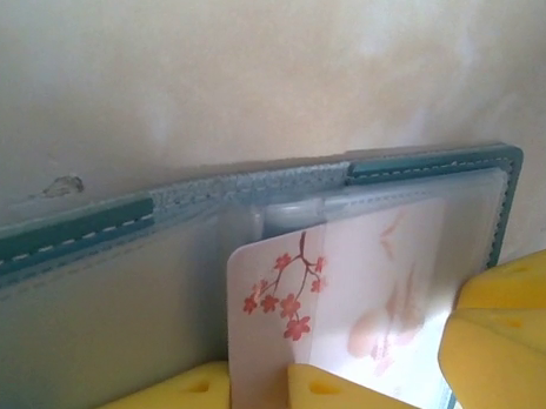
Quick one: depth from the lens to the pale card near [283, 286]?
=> Along the camera's viewing axis, the pale card near [283, 286] is 8.2 cm out.
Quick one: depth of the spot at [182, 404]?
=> Along the camera's viewing axis, the spot at [182, 404] is 7.1 cm out.
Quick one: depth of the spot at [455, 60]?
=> Along the camera's viewing axis, the spot at [455, 60] is 10.1 cm out.
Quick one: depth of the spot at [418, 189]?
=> Along the camera's viewing axis, the spot at [418, 189] is 10.0 cm out.
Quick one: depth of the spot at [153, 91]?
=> Along the camera's viewing axis, the spot at [153, 91] is 6.9 cm out.
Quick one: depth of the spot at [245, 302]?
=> Along the camera's viewing axis, the spot at [245, 302] is 7.8 cm out.
